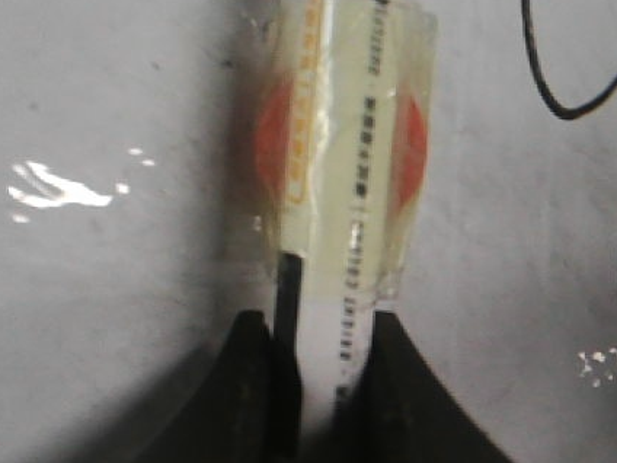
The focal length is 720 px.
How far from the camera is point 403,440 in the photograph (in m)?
0.080

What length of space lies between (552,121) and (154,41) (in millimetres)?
98

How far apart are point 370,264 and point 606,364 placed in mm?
113

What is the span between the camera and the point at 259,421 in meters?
0.086

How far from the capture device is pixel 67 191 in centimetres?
9.9

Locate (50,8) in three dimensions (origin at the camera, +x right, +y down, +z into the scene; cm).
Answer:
(-3.4, -3.0, 9.4)

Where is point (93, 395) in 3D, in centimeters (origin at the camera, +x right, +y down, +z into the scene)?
(-3.1, 2.3, 10.6)

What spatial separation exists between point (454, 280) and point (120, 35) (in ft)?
0.269

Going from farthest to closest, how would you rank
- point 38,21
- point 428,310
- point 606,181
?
point 606,181 > point 428,310 > point 38,21

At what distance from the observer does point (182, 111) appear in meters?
0.106

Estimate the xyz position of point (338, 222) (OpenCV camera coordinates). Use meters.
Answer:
(0.004, -0.001, 0.096)

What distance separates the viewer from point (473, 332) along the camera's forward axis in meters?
0.152

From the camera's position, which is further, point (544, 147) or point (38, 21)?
point (544, 147)

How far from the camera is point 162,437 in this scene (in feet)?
0.264

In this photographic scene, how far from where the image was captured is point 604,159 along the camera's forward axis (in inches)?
6.95

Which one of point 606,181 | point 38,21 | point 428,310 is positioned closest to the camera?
point 38,21

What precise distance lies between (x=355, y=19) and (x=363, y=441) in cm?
5.7

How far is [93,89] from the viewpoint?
9.9 cm

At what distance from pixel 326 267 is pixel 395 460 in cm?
2.7

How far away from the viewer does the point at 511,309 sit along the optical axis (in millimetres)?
159

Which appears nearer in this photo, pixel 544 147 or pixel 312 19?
pixel 312 19

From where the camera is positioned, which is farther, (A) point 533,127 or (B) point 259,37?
(A) point 533,127
